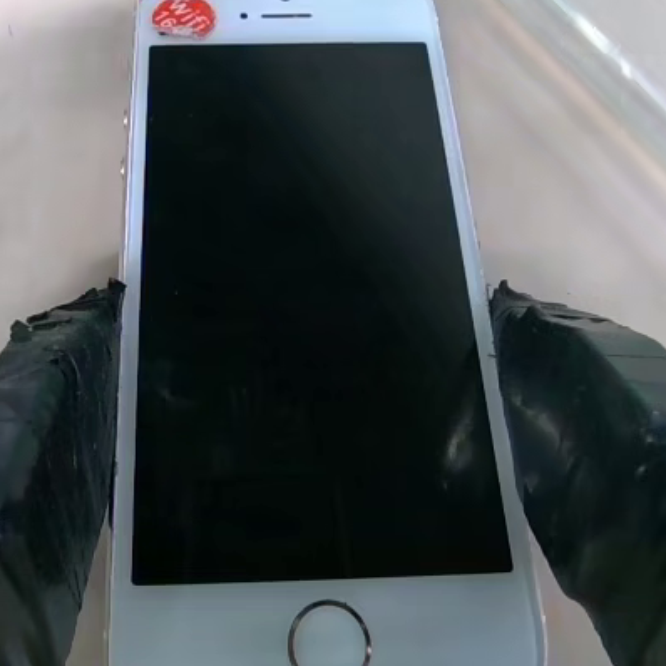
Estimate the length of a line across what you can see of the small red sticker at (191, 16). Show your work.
True span ~ 1.1 cm
Edges: (153, 16), (215, 16)
Span in the image = 215 - 153 = 62 px
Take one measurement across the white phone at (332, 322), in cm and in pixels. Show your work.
True span ~ 5.3 cm
Edges: (124, 322), (489, 322)
Span in the image = 489 - 124 = 365 px
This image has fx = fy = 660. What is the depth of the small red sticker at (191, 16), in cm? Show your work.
Depth = focal length * true span / span in the image = 660 * 1.1 / 62 = 11.7 cm
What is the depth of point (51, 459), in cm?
6.5
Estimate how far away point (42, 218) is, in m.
0.118
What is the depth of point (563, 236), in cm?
11.7
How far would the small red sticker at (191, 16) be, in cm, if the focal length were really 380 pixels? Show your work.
Depth = focal length * true span / span in the image = 380 * 1.1 / 62 = 6.7 cm
